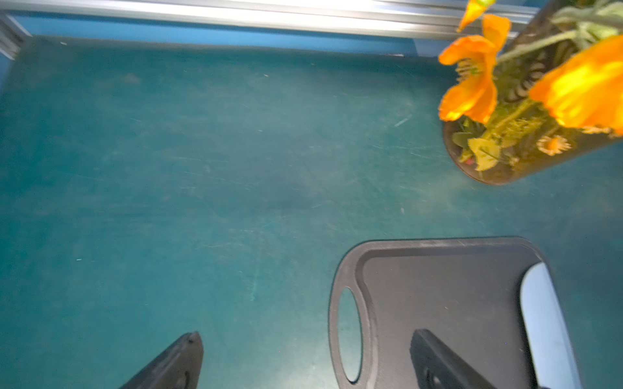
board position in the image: x=438, y=296
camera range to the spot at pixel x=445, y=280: 284 millimeters
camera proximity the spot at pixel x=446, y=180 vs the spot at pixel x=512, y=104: the spot at pixel x=512, y=104
